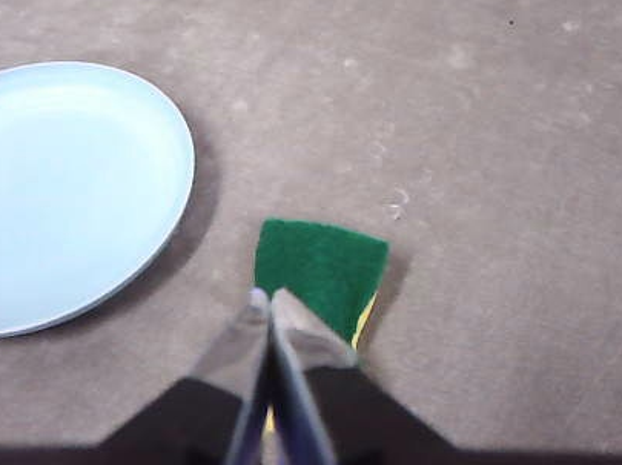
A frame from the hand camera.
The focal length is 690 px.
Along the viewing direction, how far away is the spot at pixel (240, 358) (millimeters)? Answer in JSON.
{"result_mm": 104}
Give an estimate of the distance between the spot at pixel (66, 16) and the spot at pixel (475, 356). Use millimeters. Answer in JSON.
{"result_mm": 391}
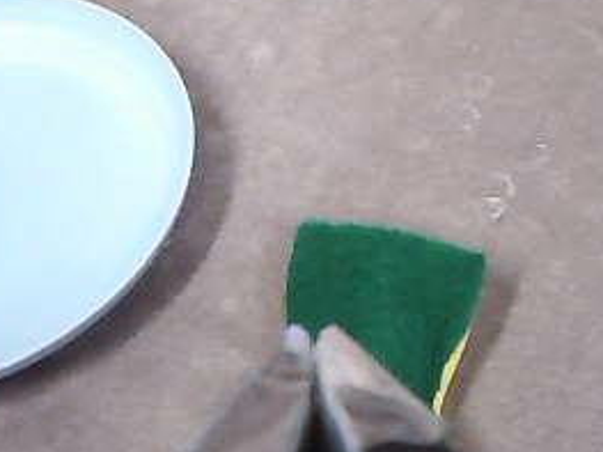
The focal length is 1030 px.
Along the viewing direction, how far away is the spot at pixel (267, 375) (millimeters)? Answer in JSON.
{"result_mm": 120}
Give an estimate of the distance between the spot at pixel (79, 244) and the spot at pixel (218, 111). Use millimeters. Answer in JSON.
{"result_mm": 87}
